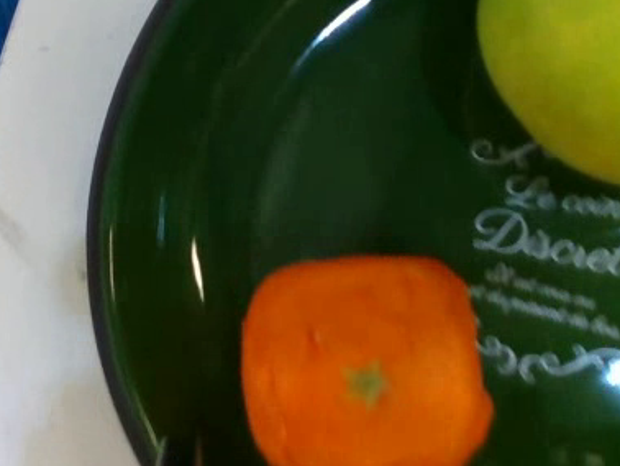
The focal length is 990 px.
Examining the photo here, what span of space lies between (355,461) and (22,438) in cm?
10.9

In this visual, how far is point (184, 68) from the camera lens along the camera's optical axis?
0.264 m

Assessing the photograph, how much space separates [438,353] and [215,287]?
7.6 centimetres

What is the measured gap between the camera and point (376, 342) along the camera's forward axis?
0.720 ft

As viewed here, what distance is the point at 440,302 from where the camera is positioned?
0.223 metres

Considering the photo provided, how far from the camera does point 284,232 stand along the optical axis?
0.274 meters

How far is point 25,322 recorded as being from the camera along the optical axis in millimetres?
280

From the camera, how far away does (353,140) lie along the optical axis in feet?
0.902

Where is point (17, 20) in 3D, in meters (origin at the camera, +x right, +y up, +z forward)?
(-0.086, 0.063, 0.293)

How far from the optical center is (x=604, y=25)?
20.7 centimetres

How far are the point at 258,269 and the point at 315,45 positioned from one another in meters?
0.064

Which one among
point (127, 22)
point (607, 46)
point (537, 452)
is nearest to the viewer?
point (607, 46)

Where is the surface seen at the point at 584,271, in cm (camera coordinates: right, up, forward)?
(7.1, -1.0, 26.4)

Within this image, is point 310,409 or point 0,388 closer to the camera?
point 310,409

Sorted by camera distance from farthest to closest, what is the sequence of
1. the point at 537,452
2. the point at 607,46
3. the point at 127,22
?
the point at 127,22 > the point at 537,452 > the point at 607,46

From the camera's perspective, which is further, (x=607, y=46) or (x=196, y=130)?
(x=196, y=130)

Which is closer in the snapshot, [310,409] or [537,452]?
[310,409]

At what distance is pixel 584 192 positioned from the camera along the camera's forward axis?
26.7 centimetres

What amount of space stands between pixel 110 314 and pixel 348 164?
77mm

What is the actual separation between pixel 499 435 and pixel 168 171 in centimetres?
11.2

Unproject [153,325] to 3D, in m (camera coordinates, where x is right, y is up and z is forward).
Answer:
(-0.041, -0.024, 0.256)

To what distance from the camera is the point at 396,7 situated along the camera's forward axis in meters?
0.277

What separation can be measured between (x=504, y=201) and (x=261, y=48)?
0.077 meters
